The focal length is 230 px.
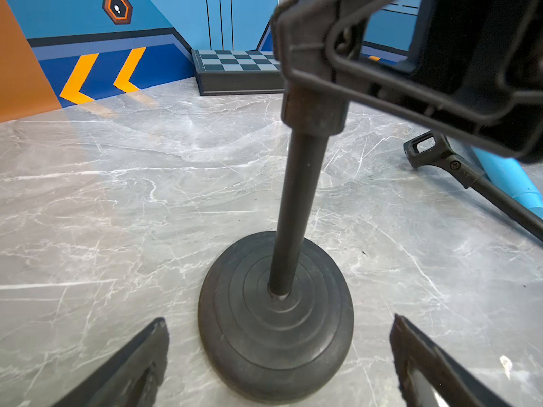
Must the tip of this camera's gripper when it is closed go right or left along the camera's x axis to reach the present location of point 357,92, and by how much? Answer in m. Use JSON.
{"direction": "right", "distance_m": 0.022}

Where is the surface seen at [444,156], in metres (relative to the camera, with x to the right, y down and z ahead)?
(0.221, -0.056, 0.279)

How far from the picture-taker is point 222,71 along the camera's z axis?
0.426m

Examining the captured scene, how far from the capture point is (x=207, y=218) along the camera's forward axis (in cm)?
23.0

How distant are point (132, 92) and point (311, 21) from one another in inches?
18.56

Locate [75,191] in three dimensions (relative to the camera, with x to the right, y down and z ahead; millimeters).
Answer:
(-202, -12, 245)

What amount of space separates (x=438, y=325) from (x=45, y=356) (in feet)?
0.881

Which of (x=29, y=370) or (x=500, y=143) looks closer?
(x=500, y=143)

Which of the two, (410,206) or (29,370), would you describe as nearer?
(29,370)

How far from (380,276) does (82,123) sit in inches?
16.72

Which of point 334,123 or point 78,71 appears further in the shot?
point 78,71

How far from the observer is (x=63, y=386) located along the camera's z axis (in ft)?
0.453

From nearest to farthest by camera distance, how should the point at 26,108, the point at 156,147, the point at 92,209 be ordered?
the point at 92,209
the point at 156,147
the point at 26,108

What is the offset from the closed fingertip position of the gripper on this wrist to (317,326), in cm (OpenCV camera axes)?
(2.6, 2.6, 5.3)

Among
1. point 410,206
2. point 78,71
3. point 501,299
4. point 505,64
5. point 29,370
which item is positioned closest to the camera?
point 505,64

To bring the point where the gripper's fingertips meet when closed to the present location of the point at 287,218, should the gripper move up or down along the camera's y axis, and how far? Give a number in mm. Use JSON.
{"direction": "up", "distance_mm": 42}

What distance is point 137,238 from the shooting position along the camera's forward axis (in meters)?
0.210

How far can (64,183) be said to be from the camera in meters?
0.251

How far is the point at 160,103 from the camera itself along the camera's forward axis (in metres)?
0.399

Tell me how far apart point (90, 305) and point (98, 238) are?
0.059 meters

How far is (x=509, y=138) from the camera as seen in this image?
0.064m

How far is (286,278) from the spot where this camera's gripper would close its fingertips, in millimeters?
50

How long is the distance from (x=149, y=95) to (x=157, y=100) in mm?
28

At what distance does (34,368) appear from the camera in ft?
0.470

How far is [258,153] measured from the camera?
0.316 meters

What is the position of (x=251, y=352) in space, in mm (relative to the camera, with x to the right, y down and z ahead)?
(-11, 83, 138)

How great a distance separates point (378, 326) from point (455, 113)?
0.155 meters
